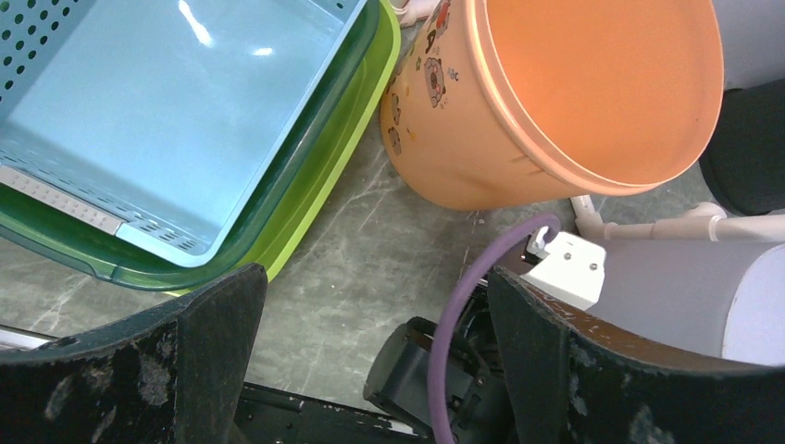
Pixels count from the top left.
end effector proximity winner the blue basket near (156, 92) vs the bucket near (552, 101) = blue basket
the large container near (693, 291) forward offset from the gripper tips along the gripper's axis (inches) = 2.7
required lateral move for the large container near (693, 291) = right
